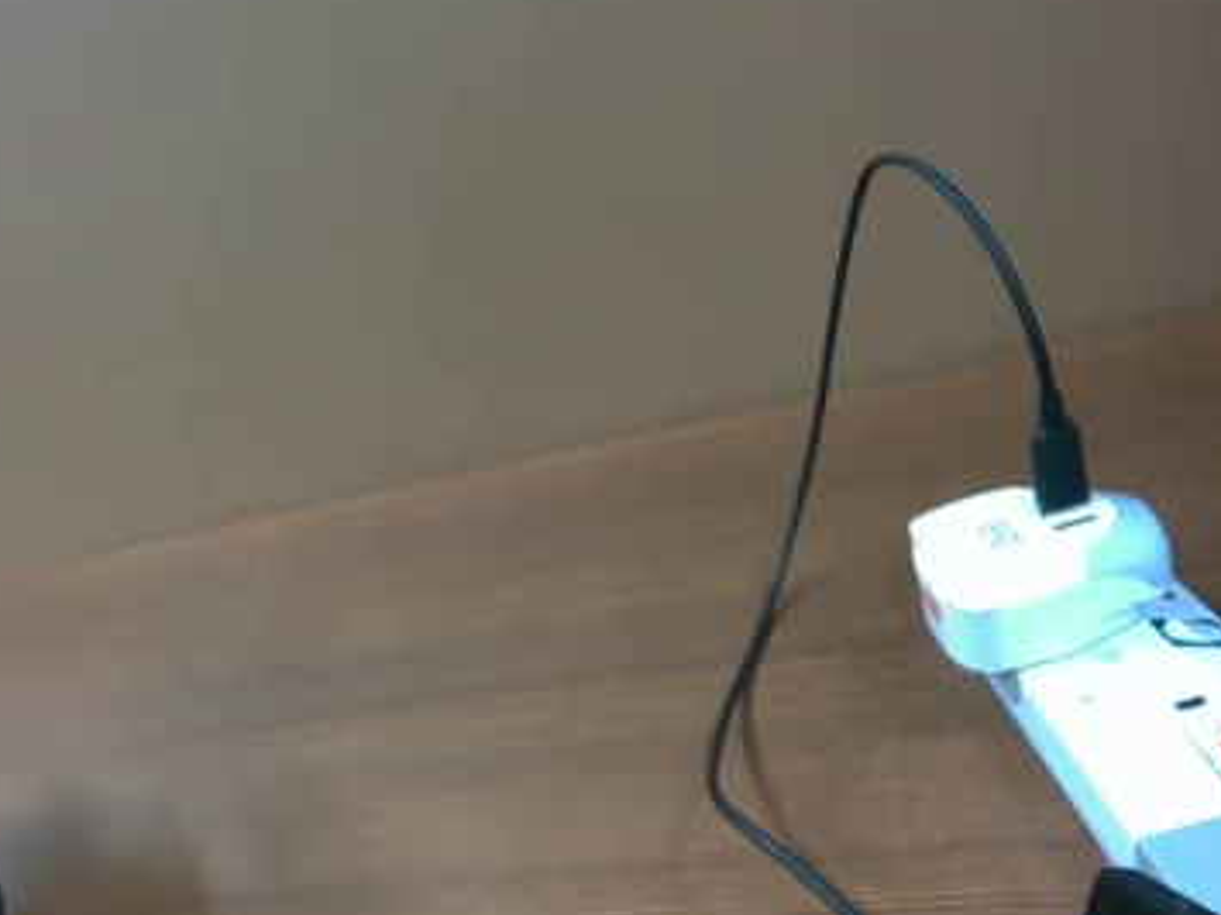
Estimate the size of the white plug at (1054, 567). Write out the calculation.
Actual size ≈ 6.9 cm
Edge pixels: (922, 601), (1165, 540)
Size in the image = √((1165 - 922)² + (601 - 540)²) = 251 px
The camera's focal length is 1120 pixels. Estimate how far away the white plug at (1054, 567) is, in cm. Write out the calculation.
Distance = focal length · actual size / size in the image = 1120 · 6.9 / 251 = 30.8 cm
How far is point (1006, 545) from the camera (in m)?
0.326
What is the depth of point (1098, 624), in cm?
31.8
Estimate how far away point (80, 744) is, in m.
0.535
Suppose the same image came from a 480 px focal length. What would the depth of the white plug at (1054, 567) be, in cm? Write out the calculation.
Distance = focal length · actual size / size in the image = 480 · 6.9 / 251 = 13.2 cm
